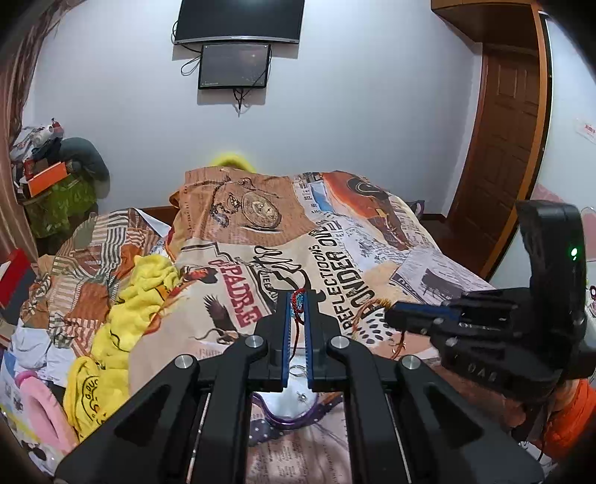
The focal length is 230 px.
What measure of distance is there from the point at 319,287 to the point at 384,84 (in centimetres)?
160.1

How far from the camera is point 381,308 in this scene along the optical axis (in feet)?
1.012

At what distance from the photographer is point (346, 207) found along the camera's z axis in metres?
0.789

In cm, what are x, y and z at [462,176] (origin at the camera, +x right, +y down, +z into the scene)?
(162.1, -63.4, 178.3)

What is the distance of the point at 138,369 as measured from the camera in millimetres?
233

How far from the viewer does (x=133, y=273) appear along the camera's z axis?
468 mm

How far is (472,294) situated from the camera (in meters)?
0.153

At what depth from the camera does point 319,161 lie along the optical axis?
1532 mm

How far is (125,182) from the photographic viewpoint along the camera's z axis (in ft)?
3.987

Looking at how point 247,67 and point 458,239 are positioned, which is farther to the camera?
point 458,239

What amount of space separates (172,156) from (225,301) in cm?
131.2

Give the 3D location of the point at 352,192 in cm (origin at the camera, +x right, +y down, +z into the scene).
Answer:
(19.9, -17.9, 82.7)

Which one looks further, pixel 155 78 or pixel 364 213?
pixel 155 78

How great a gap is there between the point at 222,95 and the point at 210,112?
12.6 cm

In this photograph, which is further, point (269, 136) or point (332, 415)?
point (269, 136)

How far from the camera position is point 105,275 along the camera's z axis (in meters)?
0.579

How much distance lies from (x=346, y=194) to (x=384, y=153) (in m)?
1.048
